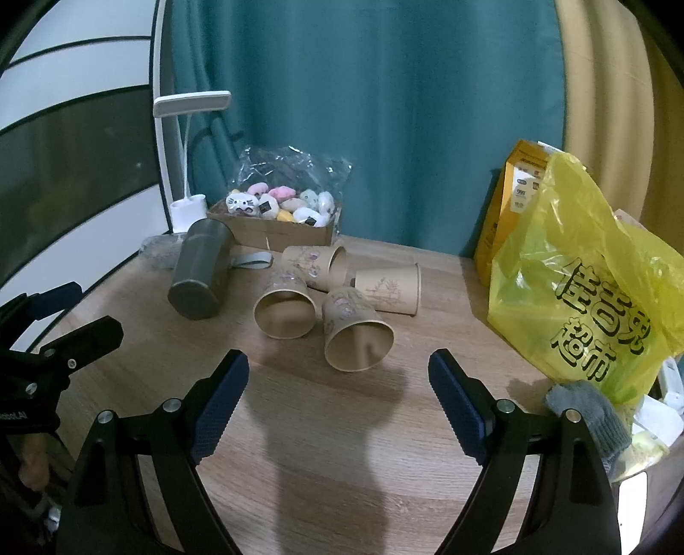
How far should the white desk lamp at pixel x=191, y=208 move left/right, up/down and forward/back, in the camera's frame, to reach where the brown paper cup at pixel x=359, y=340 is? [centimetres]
Right: 38.7 centimetres; down: 25.0 centimetres; back: 21.9 centimetres.
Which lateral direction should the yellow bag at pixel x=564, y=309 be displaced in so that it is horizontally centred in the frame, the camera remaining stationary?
Left.
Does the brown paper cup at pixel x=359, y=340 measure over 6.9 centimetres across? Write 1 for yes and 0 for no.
1
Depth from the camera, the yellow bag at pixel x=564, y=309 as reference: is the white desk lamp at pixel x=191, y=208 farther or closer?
Farther.
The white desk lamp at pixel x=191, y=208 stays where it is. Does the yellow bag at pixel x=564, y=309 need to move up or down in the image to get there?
Up.
